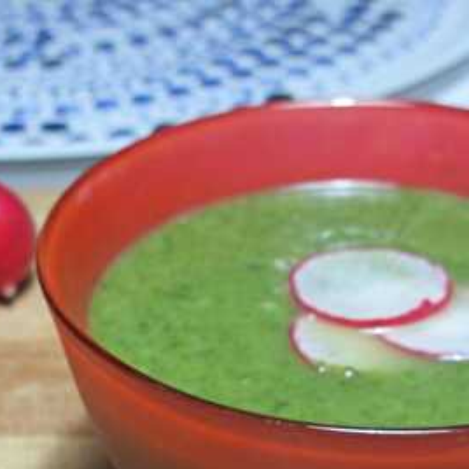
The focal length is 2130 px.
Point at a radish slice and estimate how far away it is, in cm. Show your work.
Pixel: (370, 286)
Opposite edges: (289, 282), (452, 289)
Span in the image = √((452 - 289)² + (289 - 282)²) = 163 px
Actual span ≈ 3.2 cm
Distance = focal length · actual span / span in the image = 2130 · 3.2 / 163 = 41.8 cm
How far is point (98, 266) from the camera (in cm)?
43.1
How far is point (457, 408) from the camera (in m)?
0.39
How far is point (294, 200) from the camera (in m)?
0.46
